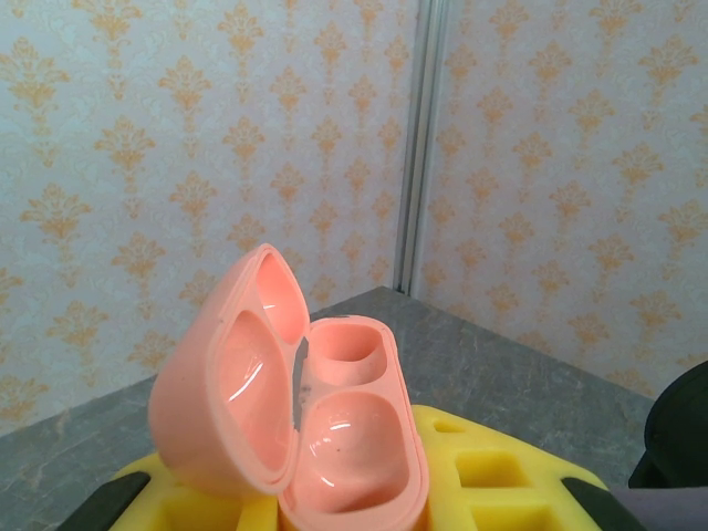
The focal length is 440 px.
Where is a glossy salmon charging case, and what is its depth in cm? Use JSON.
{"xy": [271, 403], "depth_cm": 6.9}
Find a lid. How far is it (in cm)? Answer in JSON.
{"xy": [222, 415], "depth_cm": 5.2}
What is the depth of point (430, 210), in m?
0.80
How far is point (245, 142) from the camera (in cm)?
54.8
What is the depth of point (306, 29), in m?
0.56
